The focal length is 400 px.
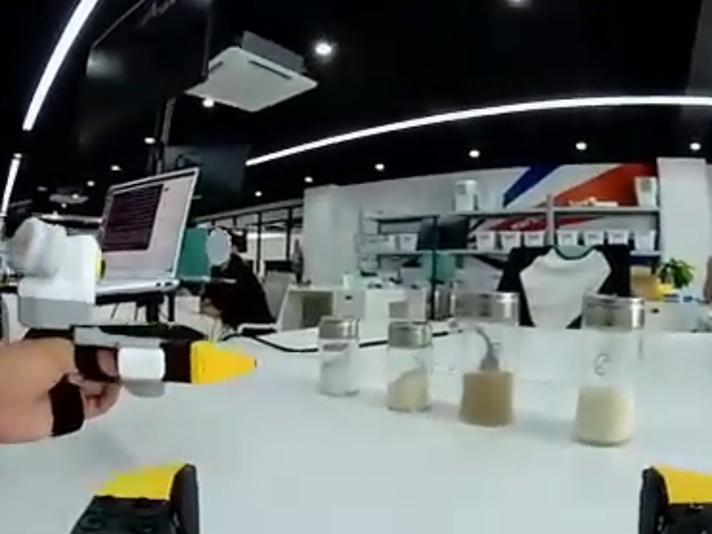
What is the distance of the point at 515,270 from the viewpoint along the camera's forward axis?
4.156ft

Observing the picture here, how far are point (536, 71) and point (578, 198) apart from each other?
2035 millimetres

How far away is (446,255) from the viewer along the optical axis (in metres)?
3.904

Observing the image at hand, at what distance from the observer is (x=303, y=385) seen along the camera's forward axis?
0.485m

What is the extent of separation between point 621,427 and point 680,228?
498.9 cm

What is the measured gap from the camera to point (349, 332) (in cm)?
44.3

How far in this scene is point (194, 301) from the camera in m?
2.285

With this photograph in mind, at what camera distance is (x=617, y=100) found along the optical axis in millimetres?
2887

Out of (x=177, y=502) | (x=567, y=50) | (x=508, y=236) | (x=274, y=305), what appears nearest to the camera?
(x=177, y=502)

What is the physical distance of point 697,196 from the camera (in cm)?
355.8

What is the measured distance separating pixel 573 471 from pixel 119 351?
31.3cm

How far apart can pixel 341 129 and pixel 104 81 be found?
4.375 metres

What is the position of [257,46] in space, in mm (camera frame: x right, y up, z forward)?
(-814, 1688, 2736)

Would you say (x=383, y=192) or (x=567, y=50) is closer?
(x=567, y=50)

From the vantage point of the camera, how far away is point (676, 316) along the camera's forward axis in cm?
192.4

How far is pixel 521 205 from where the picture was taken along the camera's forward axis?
511.2cm

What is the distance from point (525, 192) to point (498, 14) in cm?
297.4

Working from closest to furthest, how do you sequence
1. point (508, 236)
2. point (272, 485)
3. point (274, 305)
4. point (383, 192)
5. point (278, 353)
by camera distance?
point (272, 485) → point (278, 353) → point (274, 305) → point (508, 236) → point (383, 192)

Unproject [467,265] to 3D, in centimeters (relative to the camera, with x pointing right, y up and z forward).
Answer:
(151.0, 3.3, 533.6)

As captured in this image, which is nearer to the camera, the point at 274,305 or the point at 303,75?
the point at 274,305

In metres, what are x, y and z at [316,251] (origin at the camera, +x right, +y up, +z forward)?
(-0.567, 0.222, 5.815)

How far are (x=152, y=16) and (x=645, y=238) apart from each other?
16.327ft

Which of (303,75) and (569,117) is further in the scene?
(569,117)
